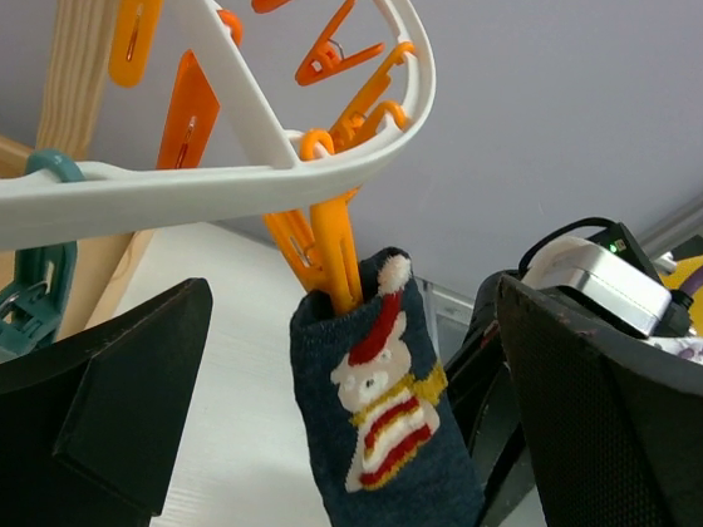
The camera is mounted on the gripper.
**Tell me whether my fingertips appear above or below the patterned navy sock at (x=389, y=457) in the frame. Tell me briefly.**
The fingertips appear above the patterned navy sock at (x=389, y=457) in the frame.

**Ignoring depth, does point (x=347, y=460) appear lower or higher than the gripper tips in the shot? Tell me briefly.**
In the shot, point (x=347, y=460) appears lower than the gripper tips.

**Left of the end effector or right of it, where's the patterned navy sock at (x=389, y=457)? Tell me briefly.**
right

